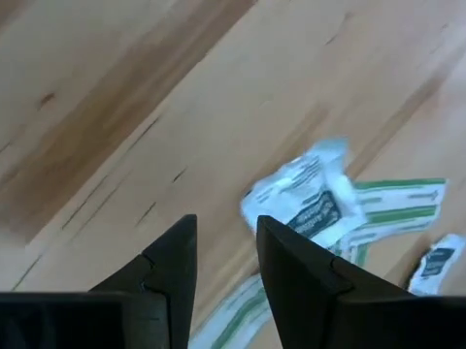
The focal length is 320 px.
If the gripper were lined up over the white printed packet at (402, 203) but meant to reach the green strip at (242, 315), which way should it shift in the image, right or left?
(a) left
(b) right
Answer: (a)
In the camera image, does the white printed packet at (402, 203) fail to be on the gripper's right?
(a) yes
(b) no
Answer: (b)
